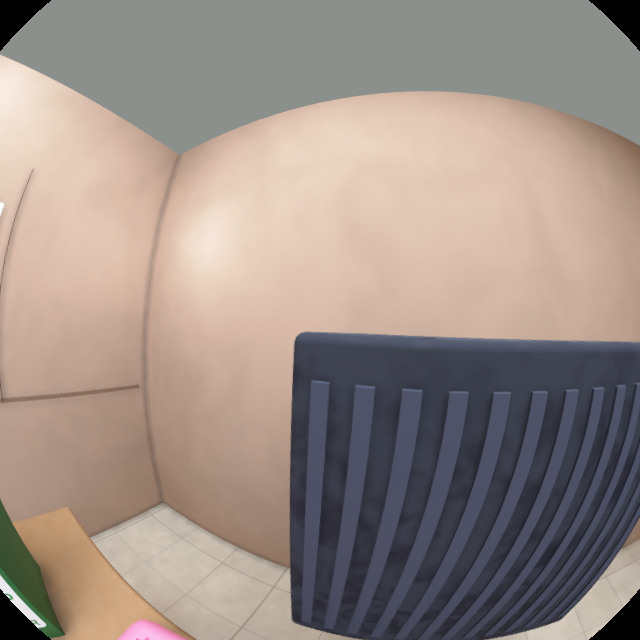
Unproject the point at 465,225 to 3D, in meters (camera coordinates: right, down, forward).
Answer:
(0.485, -0.315, 0.702)

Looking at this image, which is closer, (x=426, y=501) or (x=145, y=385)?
(x=426, y=501)

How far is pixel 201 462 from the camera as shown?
1.020 metres

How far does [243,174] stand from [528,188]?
122.4 cm

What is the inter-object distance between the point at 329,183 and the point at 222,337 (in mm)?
754

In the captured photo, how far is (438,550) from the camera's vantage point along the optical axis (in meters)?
0.152

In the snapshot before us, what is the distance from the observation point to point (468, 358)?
16.5 centimetres

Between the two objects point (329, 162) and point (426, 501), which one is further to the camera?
point (329, 162)

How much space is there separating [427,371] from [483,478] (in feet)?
0.358

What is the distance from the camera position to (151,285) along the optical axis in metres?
1.205

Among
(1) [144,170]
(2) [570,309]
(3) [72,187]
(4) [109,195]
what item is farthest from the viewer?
(1) [144,170]

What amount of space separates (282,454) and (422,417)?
0.860 meters

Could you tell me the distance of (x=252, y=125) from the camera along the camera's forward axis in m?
1.047

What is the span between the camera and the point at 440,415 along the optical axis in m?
0.169

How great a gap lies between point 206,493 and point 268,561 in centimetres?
50.3

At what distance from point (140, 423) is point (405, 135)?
1.965 m

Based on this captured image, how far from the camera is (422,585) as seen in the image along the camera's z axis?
0.487ft

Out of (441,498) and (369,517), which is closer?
(441,498)

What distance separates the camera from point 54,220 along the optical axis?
1.999ft

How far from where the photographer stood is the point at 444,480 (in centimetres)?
15.8

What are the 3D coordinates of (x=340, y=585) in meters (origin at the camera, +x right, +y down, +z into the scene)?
(0.024, 0.309, 0.175)

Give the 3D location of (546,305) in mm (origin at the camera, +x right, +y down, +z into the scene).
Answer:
(747, -48, 593)

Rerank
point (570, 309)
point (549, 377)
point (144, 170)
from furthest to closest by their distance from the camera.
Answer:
point (144, 170)
point (570, 309)
point (549, 377)
